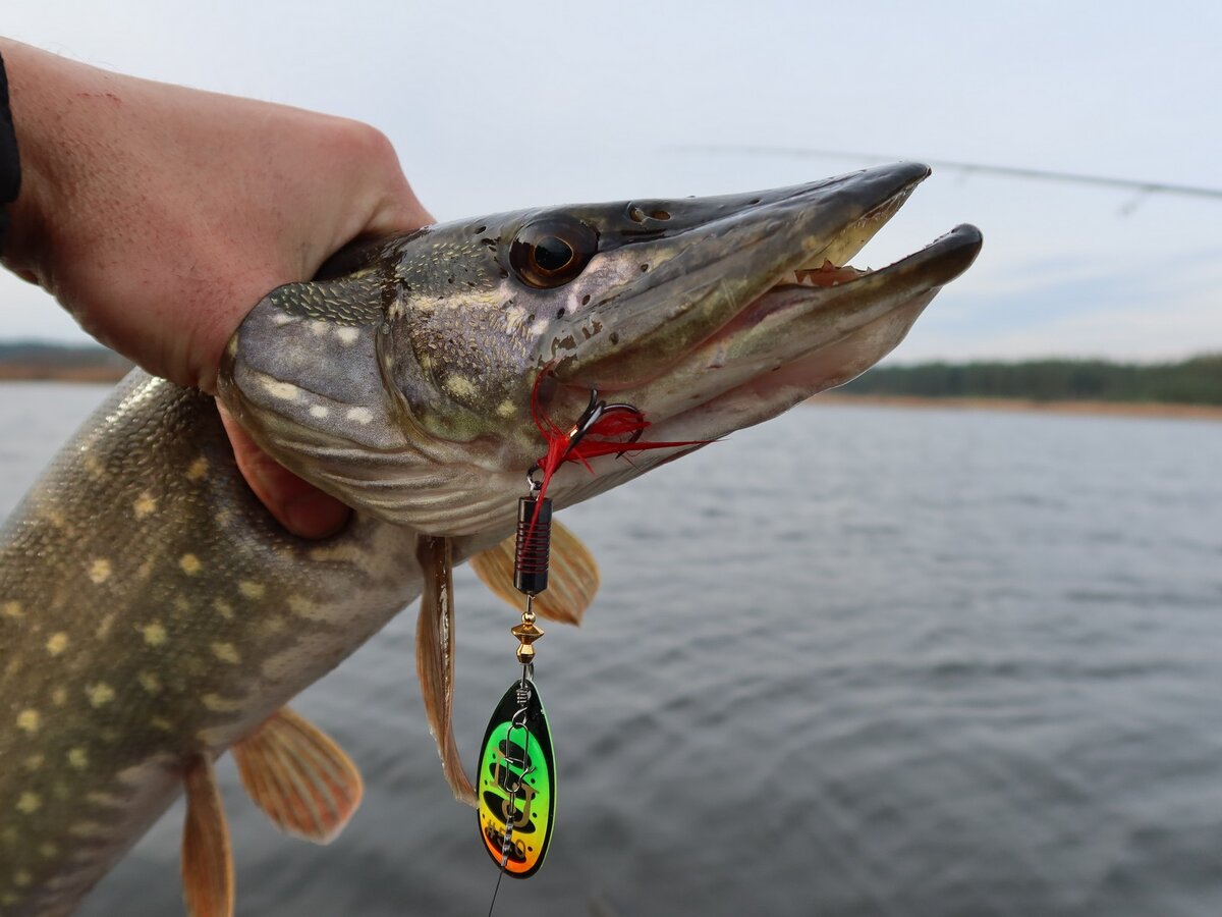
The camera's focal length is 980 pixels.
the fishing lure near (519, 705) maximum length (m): 0.091
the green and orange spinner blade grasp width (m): 0.014
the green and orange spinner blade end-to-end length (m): 0.035
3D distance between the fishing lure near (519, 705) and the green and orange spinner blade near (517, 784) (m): 0.014
